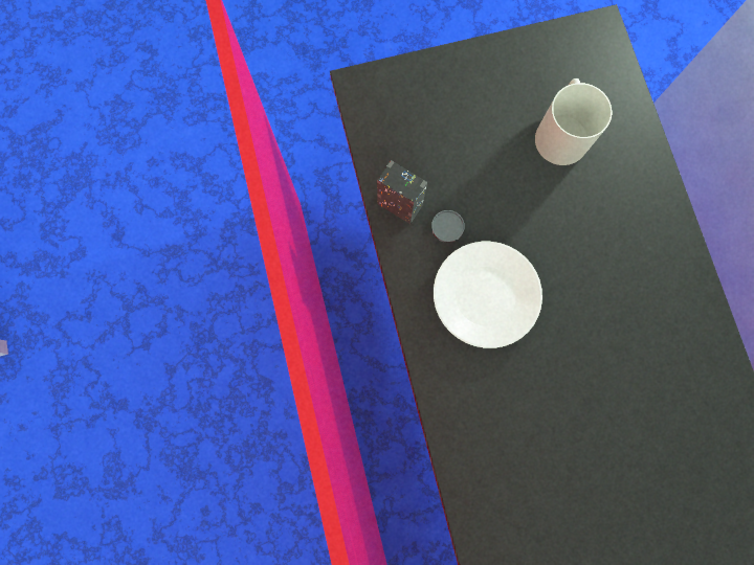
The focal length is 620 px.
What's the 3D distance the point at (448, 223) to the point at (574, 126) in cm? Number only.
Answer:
28.9
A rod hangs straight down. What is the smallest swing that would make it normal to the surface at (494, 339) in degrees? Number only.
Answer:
33
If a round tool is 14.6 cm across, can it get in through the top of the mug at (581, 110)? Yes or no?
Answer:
no
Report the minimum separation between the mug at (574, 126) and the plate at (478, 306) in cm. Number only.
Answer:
18.0
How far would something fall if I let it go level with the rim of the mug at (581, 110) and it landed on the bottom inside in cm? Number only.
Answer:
10.8
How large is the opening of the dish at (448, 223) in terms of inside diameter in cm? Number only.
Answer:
5.3
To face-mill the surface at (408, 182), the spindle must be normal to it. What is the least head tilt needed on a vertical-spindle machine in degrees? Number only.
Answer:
0
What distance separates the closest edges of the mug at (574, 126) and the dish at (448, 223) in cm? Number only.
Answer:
18.6
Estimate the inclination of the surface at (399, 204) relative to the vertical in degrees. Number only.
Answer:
0
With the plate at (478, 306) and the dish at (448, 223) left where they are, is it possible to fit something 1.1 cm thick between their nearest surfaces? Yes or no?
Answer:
yes
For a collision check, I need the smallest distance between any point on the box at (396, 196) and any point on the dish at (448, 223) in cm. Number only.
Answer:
2.9
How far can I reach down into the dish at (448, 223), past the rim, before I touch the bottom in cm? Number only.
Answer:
0.7
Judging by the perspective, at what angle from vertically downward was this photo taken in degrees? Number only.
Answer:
12
